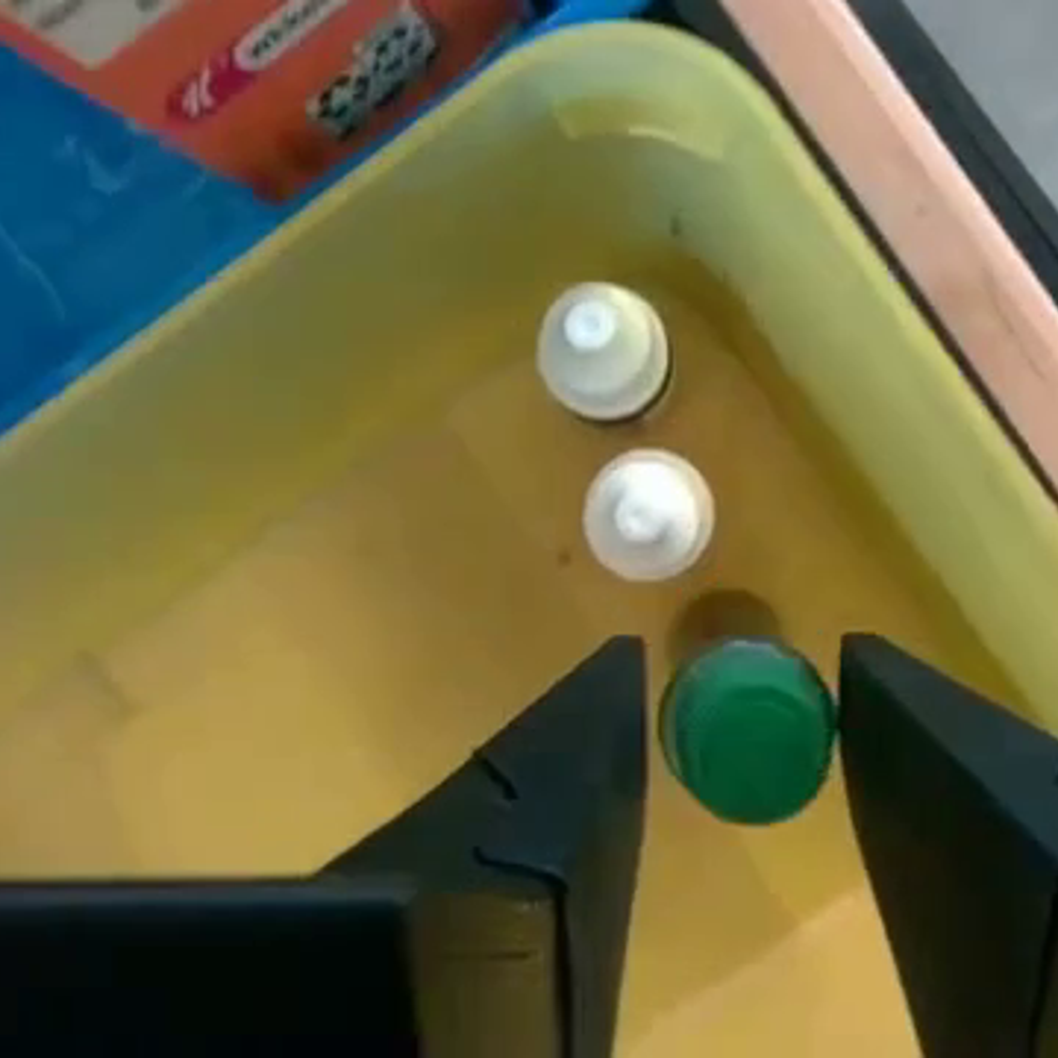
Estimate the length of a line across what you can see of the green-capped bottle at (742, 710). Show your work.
Real size ≈ 1.8 cm
Endpoints: (670, 767), (807, 661)
Size in pixels = sqrt((807 - 670)^2 + (767 - 661)^2) = 173 px
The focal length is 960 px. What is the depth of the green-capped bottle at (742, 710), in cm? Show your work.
Distance = focal length * real size / size in pixels = 960 * 1.8 / 173 = 10.0 cm
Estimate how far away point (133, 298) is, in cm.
16.4
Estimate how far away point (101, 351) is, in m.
0.101
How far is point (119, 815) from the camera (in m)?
0.163
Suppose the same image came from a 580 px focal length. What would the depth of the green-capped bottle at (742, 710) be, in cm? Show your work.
Distance = focal length * real size / size in pixels = 580 * 1.8 / 173 = 6.0 cm
